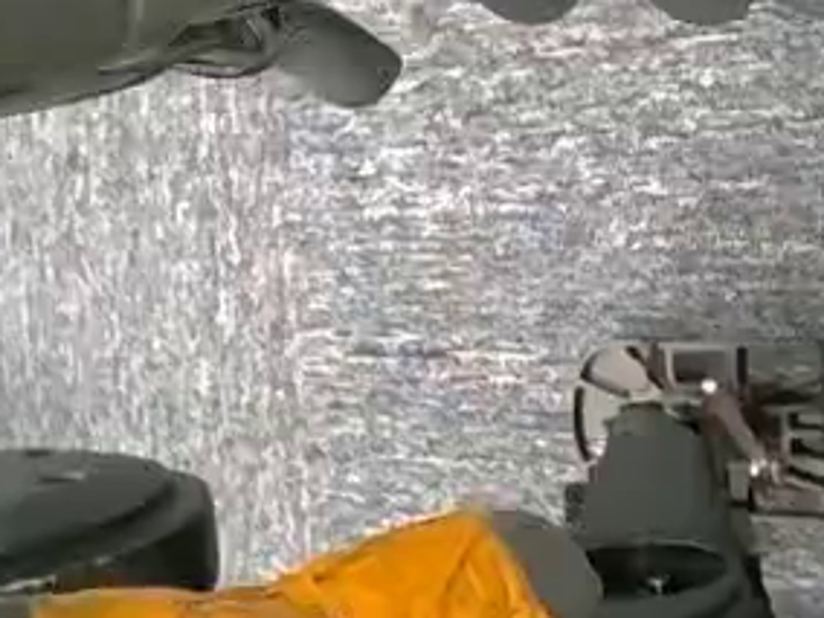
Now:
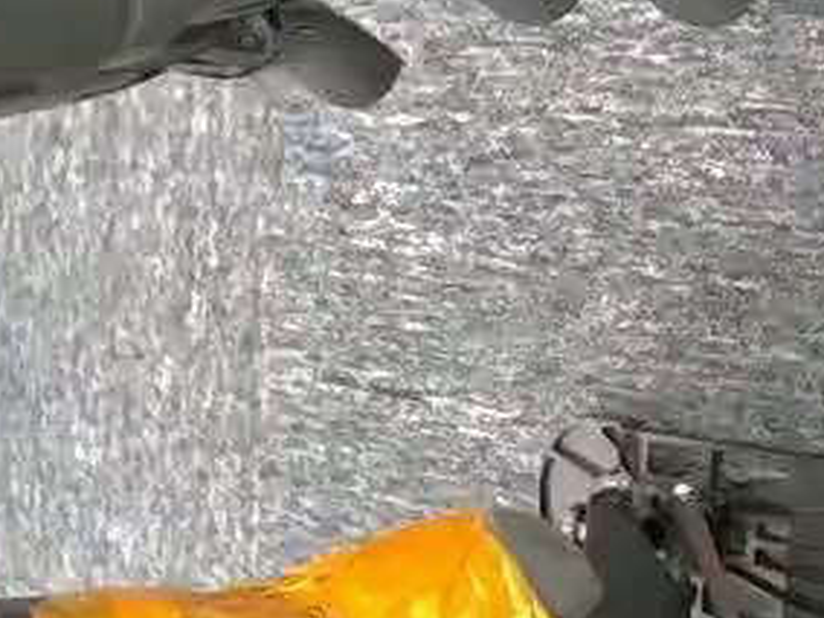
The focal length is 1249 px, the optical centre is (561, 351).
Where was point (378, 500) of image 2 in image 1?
[421, 463]
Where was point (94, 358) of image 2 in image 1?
[133, 372]
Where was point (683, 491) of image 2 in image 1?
[714, 388]
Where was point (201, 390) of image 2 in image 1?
[239, 385]
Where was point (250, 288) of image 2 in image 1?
[274, 277]
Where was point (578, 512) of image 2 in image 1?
[612, 427]
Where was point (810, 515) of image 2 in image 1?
out of view
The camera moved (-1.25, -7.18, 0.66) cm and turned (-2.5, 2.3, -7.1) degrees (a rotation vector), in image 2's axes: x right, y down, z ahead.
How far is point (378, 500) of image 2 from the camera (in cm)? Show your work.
Same point in image 1: (421, 463)
Lens distortion: small
Corrected for the turn = (421, 463) rotated by (2.5, -2.3, 7.1) degrees = (361, 388)
Disparity in y = 388 − 500 = -112 px
Pixels from centre = 388 − 351 = 37 px
Depth = (focal length × move down − pixels from centre × move ahead) ÷ disparity = (1249 × (-7.18) − 37 × 0.66) ÷ (-112) = (-8967.82 − 24.42) ÷ (-112) = -8992.24 ÷ (-112) = 80.3 cm
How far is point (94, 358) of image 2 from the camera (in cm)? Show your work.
Same point in image 1: (133, 372)
Lens distortion: small
Corrected for the turn = (133, 372) rotated by (2.5, -2.3, 7.1) degrees = (80, 260)
Disparity in y = 260 − 358 = -98 px
Pixels from centre = 260 − 351 = -91 px
Depth = (focal length × move down − pixels from centre × move ahead) ÷ disparity = (1249 × (-7.18) − (-91) × 0.66) ÷ (-98) = (-8967.82 − (-60.06)) ÷ (-98) = -8907.76 ÷ (-98) = 90.9 cm
